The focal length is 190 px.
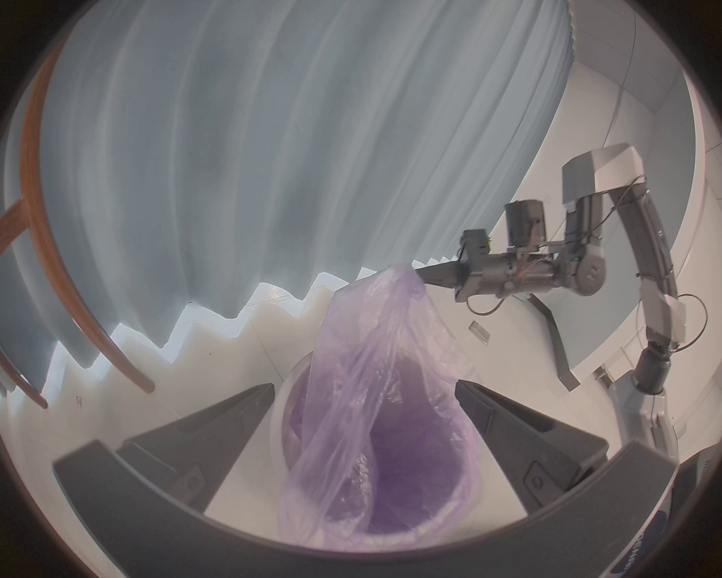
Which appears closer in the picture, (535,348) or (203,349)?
(203,349)

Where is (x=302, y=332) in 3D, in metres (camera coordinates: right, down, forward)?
(-0.156, 0.117, 0.509)

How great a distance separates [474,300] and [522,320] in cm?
53.1

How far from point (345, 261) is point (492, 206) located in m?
1.313

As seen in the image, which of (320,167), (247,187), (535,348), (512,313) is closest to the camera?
(247,187)

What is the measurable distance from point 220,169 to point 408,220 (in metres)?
0.631

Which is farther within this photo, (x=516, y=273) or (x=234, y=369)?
(x=234, y=369)

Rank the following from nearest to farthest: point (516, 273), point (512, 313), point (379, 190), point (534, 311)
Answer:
1. point (516, 273)
2. point (379, 190)
3. point (512, 313)
4. point (534, 311)

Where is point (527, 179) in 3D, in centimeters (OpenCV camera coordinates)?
(162.2, -106.9, 137.3)

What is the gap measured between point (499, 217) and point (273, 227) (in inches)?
81.45

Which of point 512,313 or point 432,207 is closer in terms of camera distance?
point 432,207

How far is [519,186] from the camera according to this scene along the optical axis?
145.1 centimetres

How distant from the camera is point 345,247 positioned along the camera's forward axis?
0.620 m

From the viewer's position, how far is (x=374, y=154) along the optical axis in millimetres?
452

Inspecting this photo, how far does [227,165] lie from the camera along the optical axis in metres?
0.216

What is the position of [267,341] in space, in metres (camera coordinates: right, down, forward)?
(-0.230, 0.128, 0.450)

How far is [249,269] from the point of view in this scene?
0.423 metres

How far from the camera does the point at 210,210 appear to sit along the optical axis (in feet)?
0.842

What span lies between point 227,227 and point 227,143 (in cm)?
13.3

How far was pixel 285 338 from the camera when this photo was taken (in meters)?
0.476

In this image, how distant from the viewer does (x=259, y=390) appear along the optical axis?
3.08 inches

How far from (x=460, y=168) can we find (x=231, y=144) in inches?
31.25

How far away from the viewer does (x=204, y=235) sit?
28.2cm
